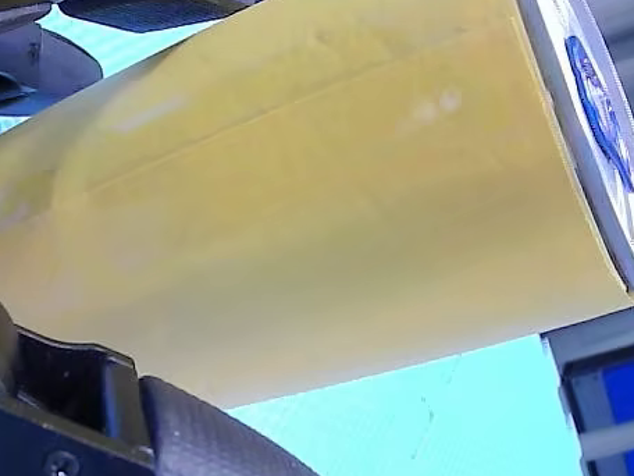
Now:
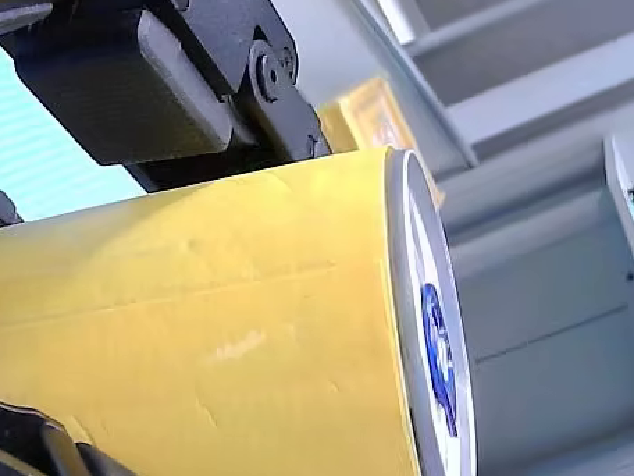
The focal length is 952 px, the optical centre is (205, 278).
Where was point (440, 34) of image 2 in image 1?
out of view
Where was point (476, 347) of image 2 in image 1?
hidden
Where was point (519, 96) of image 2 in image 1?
out of view
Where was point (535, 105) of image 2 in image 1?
out of view
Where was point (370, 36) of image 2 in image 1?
out of view
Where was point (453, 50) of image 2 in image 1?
out of view
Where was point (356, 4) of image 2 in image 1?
out of view
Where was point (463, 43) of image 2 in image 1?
out of view
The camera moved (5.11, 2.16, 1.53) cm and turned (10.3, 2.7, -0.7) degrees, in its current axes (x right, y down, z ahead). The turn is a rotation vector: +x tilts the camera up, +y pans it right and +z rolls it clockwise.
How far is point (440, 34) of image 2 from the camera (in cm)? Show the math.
Same point in image 1: out of view, so can't triangulate
Depth by eye ~ 225.2 cm
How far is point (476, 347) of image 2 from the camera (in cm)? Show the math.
Same point in image 1: hidden, so can't triangulate
Depth by eye ~ 221.6 cm
